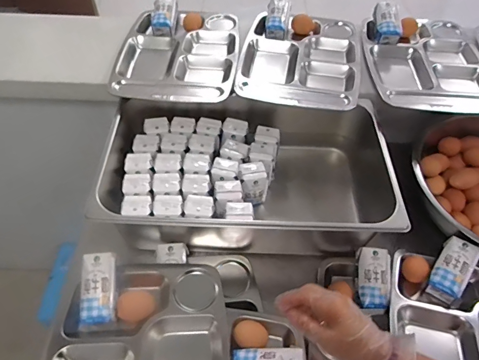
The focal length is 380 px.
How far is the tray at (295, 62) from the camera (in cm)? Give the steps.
Edge pixels: (238, 59), (361, 73)
Physical size ≈ 26.9 cm
Size in pixels = sqrt((361 - 238)^2 + (73 - 59)^2) = 124 px
Depth = focal length * physical size / size in pixels = 380 * 26.9 / 124 = 82.4 cm
